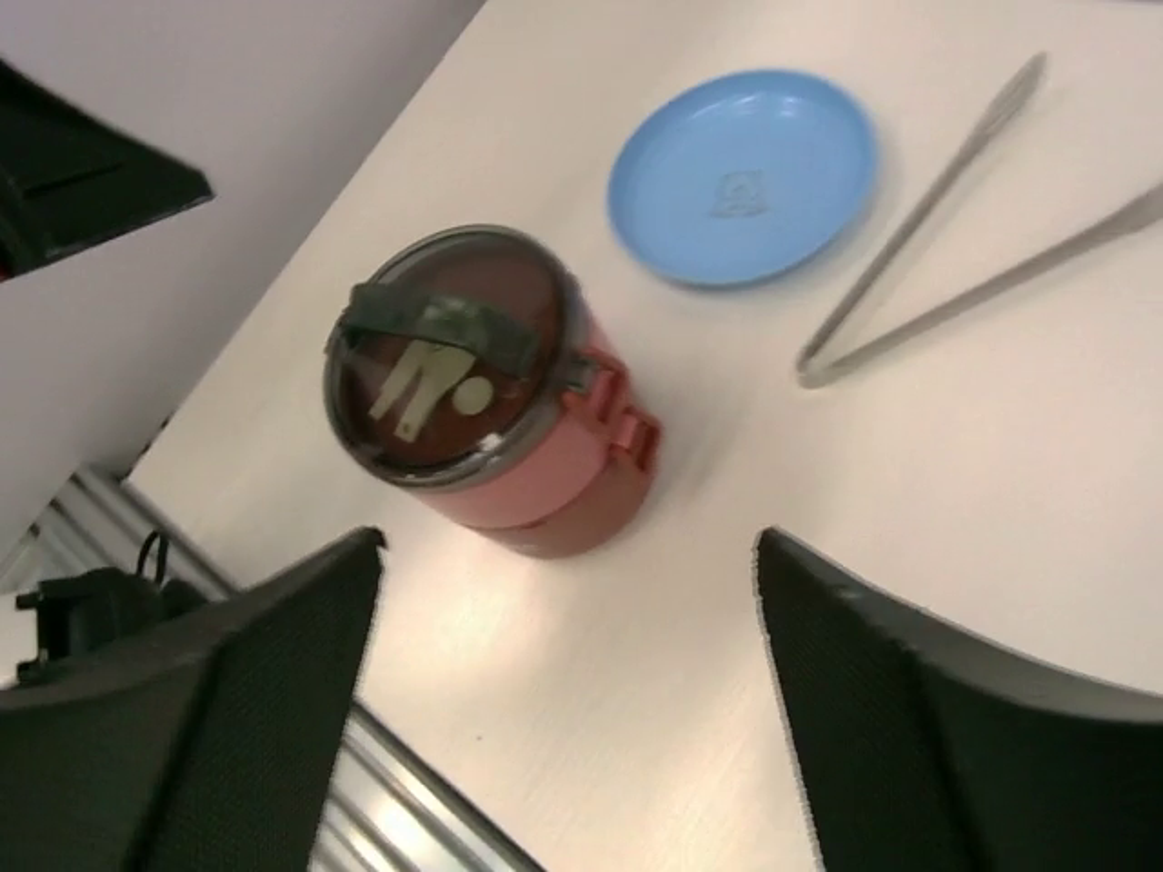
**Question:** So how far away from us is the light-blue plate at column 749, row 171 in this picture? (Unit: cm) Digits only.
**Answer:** 55.1

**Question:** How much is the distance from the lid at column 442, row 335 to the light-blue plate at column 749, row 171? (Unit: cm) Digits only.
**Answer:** 34.5

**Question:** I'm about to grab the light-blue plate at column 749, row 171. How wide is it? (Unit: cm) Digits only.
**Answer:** 19.8

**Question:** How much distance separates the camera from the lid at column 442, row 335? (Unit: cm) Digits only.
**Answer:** 31.6

